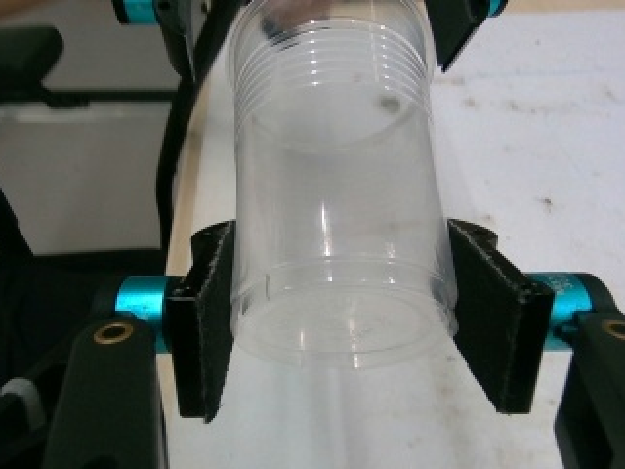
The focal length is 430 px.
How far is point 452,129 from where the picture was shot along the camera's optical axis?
37.0cm

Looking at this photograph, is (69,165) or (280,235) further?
(69,165)

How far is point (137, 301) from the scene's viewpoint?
0.072 m

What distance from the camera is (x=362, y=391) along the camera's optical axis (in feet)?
0.743

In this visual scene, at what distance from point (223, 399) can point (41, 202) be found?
1.044 m

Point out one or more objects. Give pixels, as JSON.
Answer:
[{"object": "clear cup", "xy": [334, 213]}]

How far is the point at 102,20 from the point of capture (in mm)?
1551

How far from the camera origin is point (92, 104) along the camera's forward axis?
1.223 meters

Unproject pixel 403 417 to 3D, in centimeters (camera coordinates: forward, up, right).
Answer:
(21.9, -9.4, 4.6)

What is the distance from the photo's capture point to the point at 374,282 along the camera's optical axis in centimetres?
7.4

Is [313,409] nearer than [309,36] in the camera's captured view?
No

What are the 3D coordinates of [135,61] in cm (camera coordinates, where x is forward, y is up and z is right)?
(137.1, 57.1, -58.4)

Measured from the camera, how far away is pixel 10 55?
1.125ft

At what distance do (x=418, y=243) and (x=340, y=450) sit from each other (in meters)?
0.164

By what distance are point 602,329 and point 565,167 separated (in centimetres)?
32.4

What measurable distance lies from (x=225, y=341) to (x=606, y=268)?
28.4 cm

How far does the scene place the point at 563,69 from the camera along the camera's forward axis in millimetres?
433

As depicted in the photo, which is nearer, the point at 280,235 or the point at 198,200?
the point at 280,235
